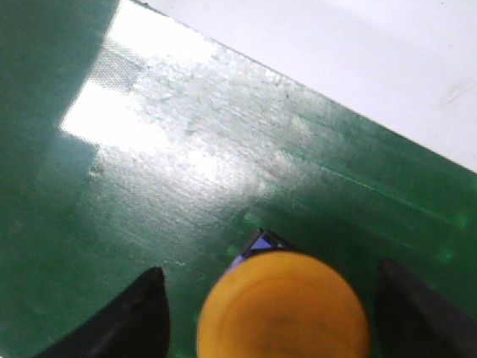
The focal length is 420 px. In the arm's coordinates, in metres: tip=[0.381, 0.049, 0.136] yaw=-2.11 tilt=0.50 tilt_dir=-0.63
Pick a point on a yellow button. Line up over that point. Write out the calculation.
Yellow button: pixel (282, 329)
Where the gripper would land: (278, 296)
Offset right in the picture ≈ -0.001 m
Offset up in the picture ≈ -0.005 m
Picture right, in the arm's axes = (cos(yaw), sin(yaw)) = (cos(-2.11), sin(-2.11)) = (-0.513, -0.858)
Picture up, in the arm's axes = (-sin(yaw), cos(yaw)) = (0.858, -0.513)
Move = offset right · picture right + offset up · picture up = -0.001 · (-0.513, -0.858) + (-0.005) · (0.858, -0.513) = (-0.004, 0.003) m
Goal = tip + move = (0.381, 0.049) + (-0.004, 0.003) = (0.377, 0.052) m
Distance to move = √((-0.004)² + 0.003²) = 0.005 m
Lined up to begin with (within 0.02 m)? 0.005 < 0.02, so yes
